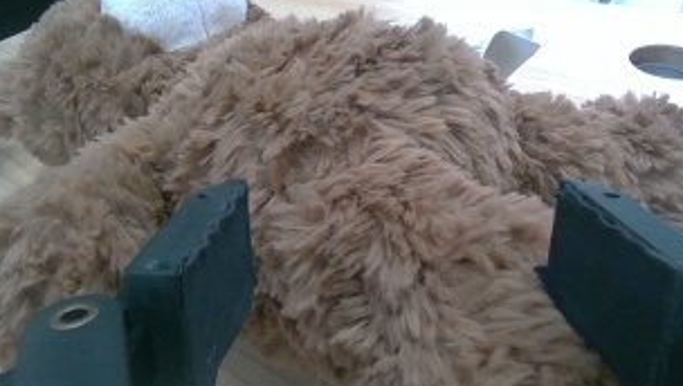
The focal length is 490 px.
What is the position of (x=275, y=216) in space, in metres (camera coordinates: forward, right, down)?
(0.125, -0.017, 0.006)

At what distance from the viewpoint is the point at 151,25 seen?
0.202 meters

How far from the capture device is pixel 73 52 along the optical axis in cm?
19.8

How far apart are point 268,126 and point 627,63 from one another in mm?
307

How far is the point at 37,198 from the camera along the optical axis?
121mm

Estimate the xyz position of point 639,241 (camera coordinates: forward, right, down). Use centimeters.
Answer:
(7.3, 4.6, 0.7)

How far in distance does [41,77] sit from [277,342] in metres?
0.149

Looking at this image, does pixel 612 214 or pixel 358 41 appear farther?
pixel 358 41

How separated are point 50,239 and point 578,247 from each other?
0.113m

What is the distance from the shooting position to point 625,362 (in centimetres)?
7.4

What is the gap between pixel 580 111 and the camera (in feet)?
0.585

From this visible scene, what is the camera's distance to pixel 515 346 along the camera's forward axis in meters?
0.096

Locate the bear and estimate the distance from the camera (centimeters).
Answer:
[367,160], 12.4 centimeters

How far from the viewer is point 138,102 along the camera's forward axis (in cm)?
19.4

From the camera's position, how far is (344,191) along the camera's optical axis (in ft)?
0.388

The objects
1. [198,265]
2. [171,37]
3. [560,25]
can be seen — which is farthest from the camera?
[560,25]

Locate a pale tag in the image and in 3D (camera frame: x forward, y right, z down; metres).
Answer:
[506, 50], at (0.239, 0.082, -0.071)

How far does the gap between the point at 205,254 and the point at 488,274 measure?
61 mm
